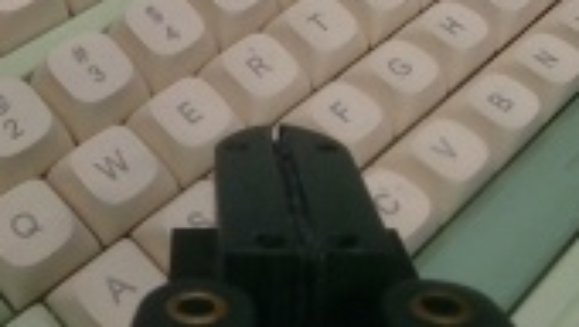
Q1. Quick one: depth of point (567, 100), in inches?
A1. about 6.6 in

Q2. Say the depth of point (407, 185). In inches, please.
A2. about 5.6 in

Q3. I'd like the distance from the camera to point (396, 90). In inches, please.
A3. about 6.0 in

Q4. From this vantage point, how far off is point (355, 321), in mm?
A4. about 76 mm

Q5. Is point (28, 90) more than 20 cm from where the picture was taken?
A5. no

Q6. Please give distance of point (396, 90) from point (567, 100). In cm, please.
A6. about 4.0 cm

